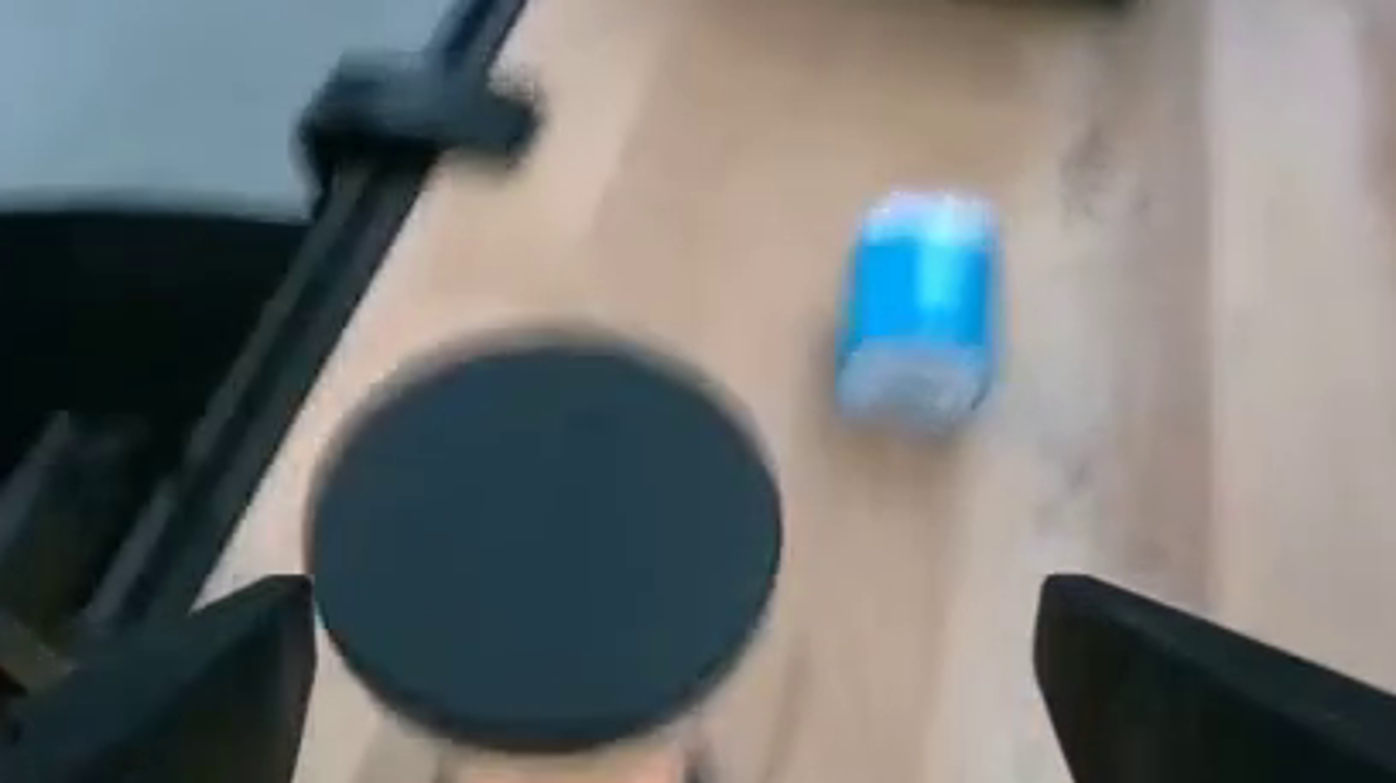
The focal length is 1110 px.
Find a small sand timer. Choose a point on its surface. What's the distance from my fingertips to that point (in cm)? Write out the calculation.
Where the fingertips would meet: at (674, 619), depth ≈ 10.9 cm
Small sand timer: at (549, 504), depth ≈ 10.6 cm
Ahead = object depth - fingertip depth = 10.6 - 10.9 = -0.3 cm
Right of the fingertips ≈ -1.2 cm
Down from the fingertips ≈ -1.1 cm
Total distance = √(ahead² + right² + down²) = √((-0.3)² + (-1.2)² + (-1.1)²) = 1.7 cm
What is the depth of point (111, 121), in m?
1.31
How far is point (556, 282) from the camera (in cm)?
26.7
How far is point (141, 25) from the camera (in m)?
1.42
